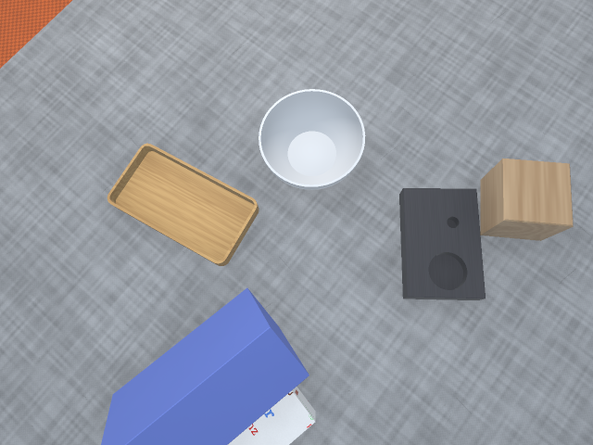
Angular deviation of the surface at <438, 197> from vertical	90 deg
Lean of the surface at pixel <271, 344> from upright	60 deg
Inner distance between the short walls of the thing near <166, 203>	11.6cm
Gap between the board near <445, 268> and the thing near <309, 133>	4.4cm
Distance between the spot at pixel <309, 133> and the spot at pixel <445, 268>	16.7cm
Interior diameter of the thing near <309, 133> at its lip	8.4cm
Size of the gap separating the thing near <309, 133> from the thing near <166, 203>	2.8cm
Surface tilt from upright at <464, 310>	90 deg
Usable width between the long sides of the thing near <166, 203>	5.9cm
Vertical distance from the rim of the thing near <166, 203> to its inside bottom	1.2cm
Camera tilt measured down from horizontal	75 deg
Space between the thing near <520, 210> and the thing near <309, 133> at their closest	10.5cm
